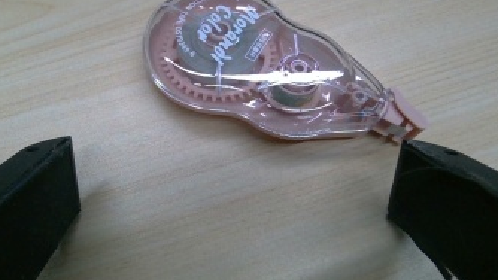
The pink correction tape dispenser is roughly 0.038 m across.
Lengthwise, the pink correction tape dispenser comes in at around 0.094 m.
